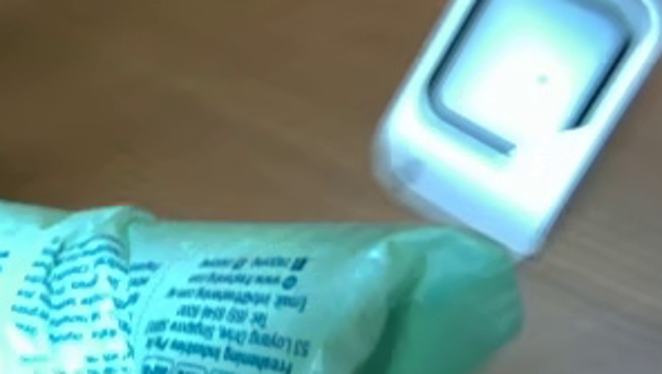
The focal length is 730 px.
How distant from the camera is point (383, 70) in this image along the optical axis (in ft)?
1.448

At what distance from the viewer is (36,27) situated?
502mm

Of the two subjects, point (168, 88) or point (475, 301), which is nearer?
point (475, 301)

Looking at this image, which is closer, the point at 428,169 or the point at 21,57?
the point at 428,169

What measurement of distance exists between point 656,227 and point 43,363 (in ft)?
1.142

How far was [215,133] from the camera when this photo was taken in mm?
446

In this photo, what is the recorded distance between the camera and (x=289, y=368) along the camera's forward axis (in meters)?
0.071

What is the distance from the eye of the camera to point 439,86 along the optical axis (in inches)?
13.91

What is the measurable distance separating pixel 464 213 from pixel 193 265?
31.3 cm

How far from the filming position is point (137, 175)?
447 mm

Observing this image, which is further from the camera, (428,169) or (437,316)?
(428,169)

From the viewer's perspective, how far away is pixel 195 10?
48.1cm

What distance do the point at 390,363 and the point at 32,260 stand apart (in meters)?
0.059

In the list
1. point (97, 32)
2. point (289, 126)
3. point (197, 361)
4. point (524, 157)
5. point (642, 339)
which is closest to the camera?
point (197, 361)

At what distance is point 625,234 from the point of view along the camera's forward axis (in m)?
0.385

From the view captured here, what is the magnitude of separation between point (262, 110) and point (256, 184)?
48 millimetres

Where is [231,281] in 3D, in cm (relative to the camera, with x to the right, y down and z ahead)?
(-1.1, 1.0, 8.0)

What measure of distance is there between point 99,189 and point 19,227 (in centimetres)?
34.6

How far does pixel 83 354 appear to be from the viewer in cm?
9.6

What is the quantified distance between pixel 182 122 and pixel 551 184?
0.751 ft

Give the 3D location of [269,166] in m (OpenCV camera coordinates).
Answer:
(-0.038, -0.012, 0.432)

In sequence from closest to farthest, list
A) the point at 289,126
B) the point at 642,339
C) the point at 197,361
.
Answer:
1. the point at 197,361
2. the point at 642,339
3. the point at 289,126

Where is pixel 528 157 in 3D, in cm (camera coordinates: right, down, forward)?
(8.7, -1.3, 33.7)
